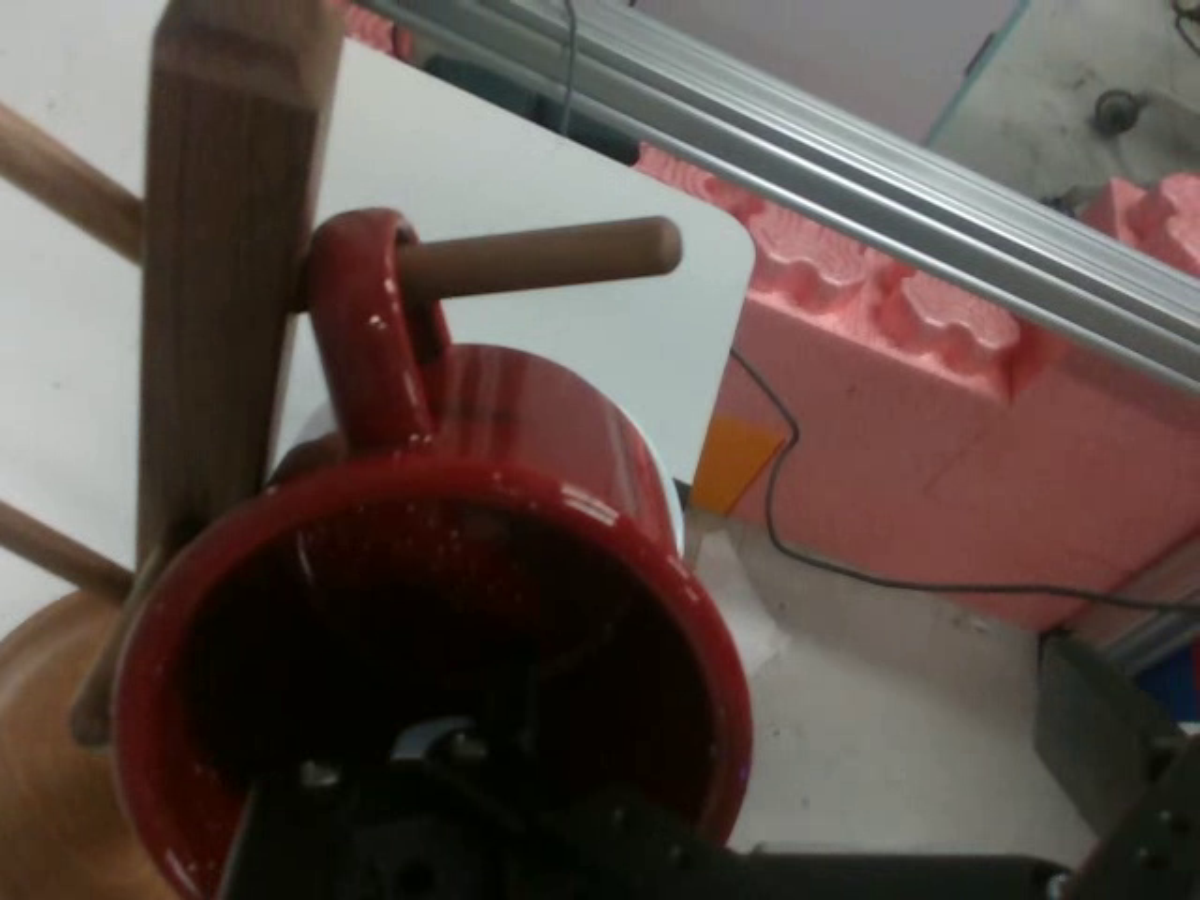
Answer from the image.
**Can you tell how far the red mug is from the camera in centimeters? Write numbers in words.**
twenty-six centimetres

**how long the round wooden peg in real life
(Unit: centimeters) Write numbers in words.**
five centimetres

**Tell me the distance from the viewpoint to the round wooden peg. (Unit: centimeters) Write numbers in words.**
eighteen centimetres

